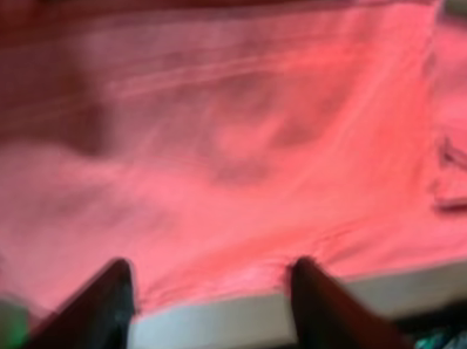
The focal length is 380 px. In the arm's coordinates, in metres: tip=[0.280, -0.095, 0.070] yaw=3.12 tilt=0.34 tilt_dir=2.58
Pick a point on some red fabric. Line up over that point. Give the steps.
Red fabric: at (178, 124)
Spot straight below the gripper: (164, 145)
Gap right in the picture ≈ 0.006 m
Gap up in the picture ≈ 0.008 m
Picture right, in the arm's axes = (cos(yaw), sin(yaw)) = (cos(3.12), sin(3.12)) = (-1.000, 0.022)
Picture up, in the arm's axes = (-sin(yaw), cos(yaw)) = (-0.022, -1.000)
Move = gap right × picture right + gap up × picture up = 0.006 × (-1.000, 0.022) + 0.008 × (-0.022, -1.000) = (-0.006, -0.008) m
Goal = tip + move = (0.280, -0.095) + (-0.006, -0.008) = (0.274, -0.103) m
Distance to move = √((-0.006)² + (-0.008)²) = 0.010 m
Already lined up (within 0.02 m)? 0.010 < 0.02, so yes
